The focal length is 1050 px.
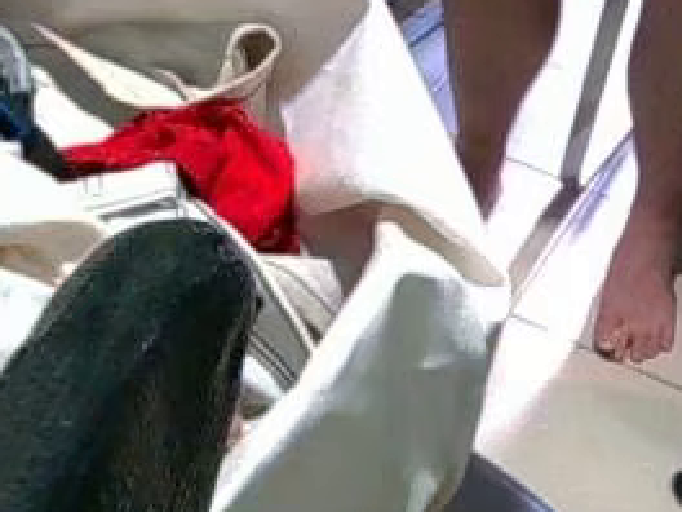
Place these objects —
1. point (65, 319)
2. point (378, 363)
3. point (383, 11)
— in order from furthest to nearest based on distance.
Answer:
point (383, 11), point (378, 363), point (65, 319)

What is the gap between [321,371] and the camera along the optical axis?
0.263 m

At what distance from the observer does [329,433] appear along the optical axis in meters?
0.266

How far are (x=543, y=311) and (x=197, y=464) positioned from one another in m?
1.055

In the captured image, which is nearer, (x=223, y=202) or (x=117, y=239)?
(x=117, y=239)

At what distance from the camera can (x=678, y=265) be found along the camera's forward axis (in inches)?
46.60

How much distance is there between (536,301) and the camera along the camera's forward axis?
3.724ft

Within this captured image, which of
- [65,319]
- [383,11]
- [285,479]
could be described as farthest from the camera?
[383,11]

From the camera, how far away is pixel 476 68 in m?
1.111

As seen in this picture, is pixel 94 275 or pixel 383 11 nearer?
pixel 94 275

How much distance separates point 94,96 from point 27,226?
165 millimetres

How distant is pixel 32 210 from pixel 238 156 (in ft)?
0.414

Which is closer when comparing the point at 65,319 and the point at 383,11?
the point at 65,319

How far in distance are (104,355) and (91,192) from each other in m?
0.357

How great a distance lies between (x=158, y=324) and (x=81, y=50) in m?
0.441

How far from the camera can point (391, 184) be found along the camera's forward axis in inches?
14.82

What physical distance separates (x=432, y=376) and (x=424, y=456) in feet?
0.104

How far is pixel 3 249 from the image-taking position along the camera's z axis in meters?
0.336

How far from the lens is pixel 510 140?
1.309 meters

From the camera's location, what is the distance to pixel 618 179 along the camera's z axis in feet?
4.210

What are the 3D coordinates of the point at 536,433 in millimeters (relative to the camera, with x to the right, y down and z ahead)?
(190, 173, 1014)

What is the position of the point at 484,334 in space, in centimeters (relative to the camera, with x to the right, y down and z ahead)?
(4.4, 2.4, 32.2)

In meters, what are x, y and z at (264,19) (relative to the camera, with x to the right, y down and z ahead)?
(-0.034, -0.106, 0.471)
